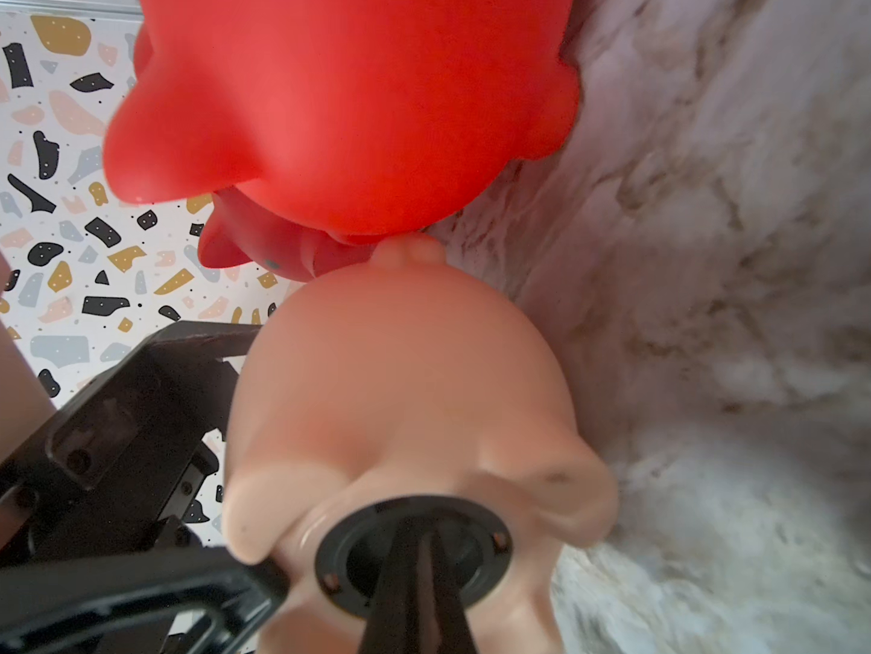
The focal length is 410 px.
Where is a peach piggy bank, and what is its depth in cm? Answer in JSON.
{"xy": [402, 393], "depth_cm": 8.2}
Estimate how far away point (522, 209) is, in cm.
13.7
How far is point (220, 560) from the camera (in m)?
0.081
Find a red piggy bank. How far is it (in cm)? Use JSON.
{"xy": [346, 86], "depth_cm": 7.6}
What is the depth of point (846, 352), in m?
0.064
